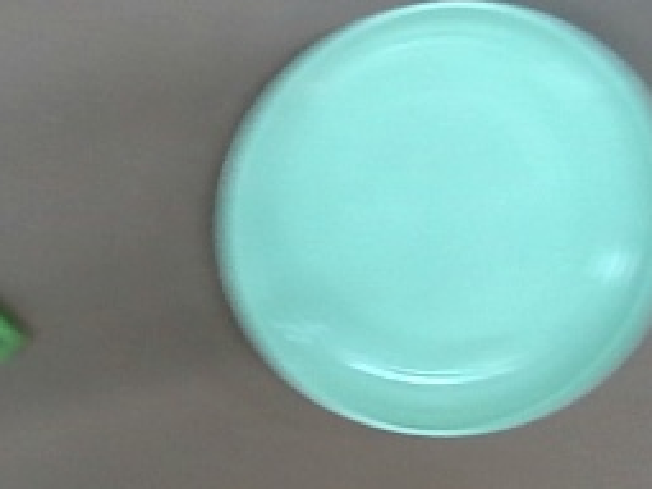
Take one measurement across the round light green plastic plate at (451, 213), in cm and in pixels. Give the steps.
Actual size ≈ 19.6 cm
Edge pixels: (450, 3), (450, 433)
Size in the image = 433 − 3 = 430 px
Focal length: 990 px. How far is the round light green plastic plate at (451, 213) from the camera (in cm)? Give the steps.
Depth = focal length × actual size ÷ size in the image = 990 × 19.6 ÷ 430 = 45.1 cm
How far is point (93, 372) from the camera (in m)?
0.48
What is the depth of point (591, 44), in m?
0.41
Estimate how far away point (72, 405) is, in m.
0.49
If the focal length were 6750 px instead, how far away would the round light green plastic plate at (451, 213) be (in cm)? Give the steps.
Depth = focal length × actual size ÷ size in the image = 6750 × 19.6 ÷ 430 = 307.7 cm
